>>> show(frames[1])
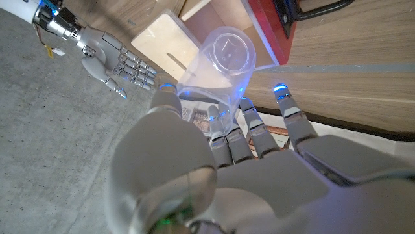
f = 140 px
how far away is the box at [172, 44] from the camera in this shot 21.6 cm
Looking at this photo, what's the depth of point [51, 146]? 68.6 cm
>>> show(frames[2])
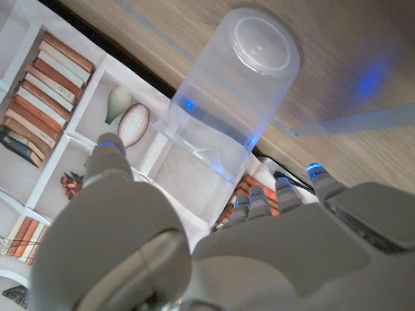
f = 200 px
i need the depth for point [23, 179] 45.0 cm
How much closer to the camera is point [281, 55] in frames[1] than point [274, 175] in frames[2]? 29.6 cm
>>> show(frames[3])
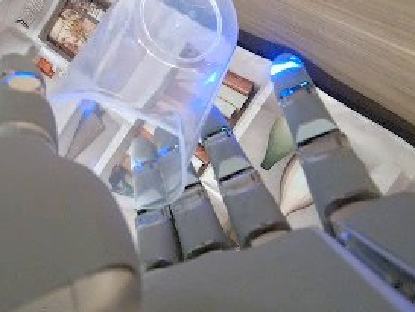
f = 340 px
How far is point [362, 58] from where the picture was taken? 46.7 cm
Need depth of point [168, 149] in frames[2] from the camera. 48.5 cm
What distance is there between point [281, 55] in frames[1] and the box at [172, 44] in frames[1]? 15.2 cm
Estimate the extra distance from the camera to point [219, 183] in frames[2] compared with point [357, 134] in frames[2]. 27.3 cm
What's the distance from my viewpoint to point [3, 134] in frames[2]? 44.8 cm
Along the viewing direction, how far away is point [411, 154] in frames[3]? 50.8 cm
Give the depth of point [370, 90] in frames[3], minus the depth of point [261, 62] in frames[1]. 31.4 cm
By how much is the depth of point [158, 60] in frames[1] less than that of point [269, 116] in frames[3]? 25.1 cm
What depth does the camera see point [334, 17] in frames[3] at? 42.7 cm
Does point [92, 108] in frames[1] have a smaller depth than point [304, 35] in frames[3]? no
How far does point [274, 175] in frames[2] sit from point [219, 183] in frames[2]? 13.2 cm
